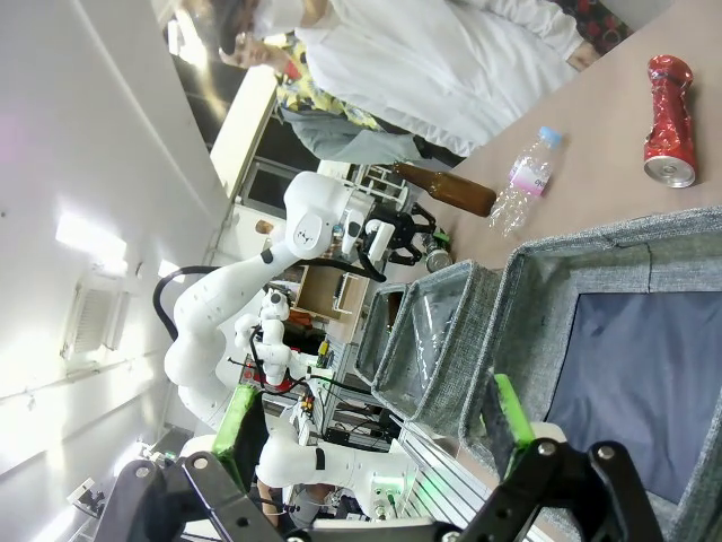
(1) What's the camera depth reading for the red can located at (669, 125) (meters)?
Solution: It's 0.27 metres away.
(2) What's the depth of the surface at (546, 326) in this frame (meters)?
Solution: Roughly 0.43 metres.
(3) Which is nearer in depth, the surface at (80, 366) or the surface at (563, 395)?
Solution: The surface at (563, 395) is closer to the camera.
